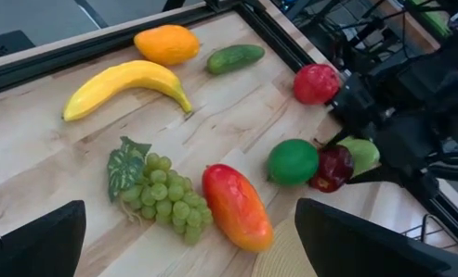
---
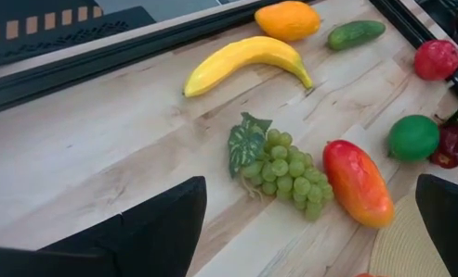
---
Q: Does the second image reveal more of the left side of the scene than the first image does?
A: Yes.
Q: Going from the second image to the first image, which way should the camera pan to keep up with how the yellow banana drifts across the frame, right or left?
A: Left.
